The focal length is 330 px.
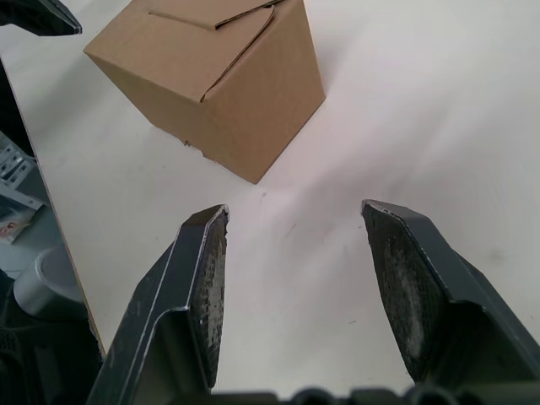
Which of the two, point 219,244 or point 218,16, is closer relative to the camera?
point 219,244

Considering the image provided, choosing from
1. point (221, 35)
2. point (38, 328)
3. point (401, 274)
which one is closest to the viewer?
point (401, 274)

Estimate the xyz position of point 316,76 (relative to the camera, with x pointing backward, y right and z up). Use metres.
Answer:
(-0.176, 0.025, 0.066)

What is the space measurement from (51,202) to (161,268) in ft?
0.721

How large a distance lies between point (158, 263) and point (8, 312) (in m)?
0.355

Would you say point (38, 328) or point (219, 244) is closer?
point (219, 244)

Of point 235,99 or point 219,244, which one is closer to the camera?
point 219,244

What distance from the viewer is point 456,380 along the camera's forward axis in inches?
2.40

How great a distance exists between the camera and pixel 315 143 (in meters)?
0.185

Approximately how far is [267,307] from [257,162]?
0.073 m

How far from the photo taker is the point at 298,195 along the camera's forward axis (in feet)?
0.578

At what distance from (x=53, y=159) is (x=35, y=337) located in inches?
6.26

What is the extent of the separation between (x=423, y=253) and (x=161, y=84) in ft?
0.408

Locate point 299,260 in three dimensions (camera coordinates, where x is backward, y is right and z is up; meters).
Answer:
(-0.159, 0.014, -0.029)

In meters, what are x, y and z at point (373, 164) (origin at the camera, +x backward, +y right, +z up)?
(-0.167, 0.052, 0.018)

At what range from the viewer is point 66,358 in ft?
0.927

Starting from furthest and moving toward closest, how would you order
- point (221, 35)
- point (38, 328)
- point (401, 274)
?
1. point (38, 328)
2. point (221, 35)
3. point (401, 274)

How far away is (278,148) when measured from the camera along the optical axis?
183mm

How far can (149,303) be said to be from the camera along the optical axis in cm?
5.9

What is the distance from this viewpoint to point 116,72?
0.173 metres

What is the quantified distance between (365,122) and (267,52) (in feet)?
0.225

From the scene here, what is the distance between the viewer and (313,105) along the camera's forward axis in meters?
0.187

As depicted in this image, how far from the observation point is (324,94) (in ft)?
0.623
